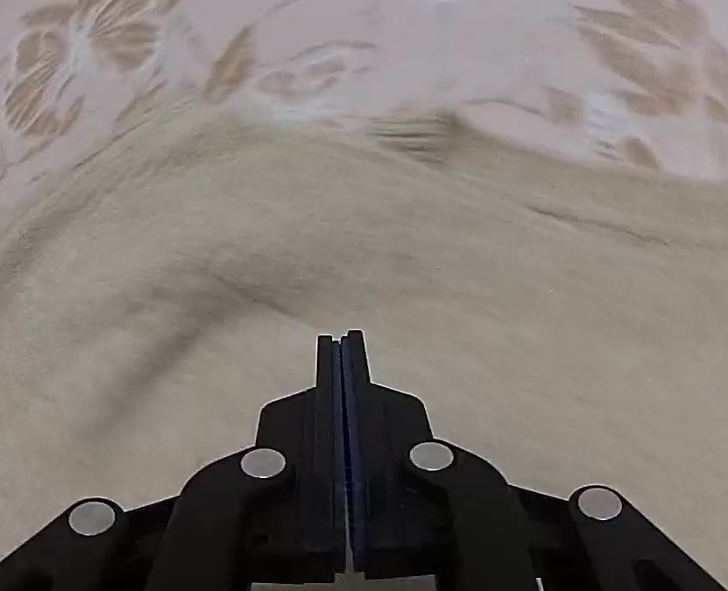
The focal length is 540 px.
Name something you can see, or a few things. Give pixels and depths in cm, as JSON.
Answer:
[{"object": "garment", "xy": [586, 332], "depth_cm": 17.3}]

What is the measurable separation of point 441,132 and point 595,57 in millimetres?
94

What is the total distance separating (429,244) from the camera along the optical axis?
0.19 m

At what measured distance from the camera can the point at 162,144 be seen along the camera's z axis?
0.733 ft

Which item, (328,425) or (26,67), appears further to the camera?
(26,67)

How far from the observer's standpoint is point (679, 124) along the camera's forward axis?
0.20 meters

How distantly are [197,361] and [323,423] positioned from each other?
108 mm

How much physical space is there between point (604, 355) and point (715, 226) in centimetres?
7.0

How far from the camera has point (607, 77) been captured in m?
0.22

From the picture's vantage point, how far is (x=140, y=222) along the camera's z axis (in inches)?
8.17

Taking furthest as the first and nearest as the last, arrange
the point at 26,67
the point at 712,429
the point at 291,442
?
the point at 26,67
the point at 712,429
the point at 291,442

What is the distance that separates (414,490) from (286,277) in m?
0.12

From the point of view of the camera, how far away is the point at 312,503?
0.08m

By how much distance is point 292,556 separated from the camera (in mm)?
69

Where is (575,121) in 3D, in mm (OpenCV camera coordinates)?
(92, -72, 212)

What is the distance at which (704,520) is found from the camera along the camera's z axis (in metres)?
0.14

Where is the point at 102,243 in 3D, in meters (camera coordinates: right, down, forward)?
(-0.105, -0.019, 0.201)

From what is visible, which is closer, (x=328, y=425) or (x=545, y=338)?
(x=328, y=425)
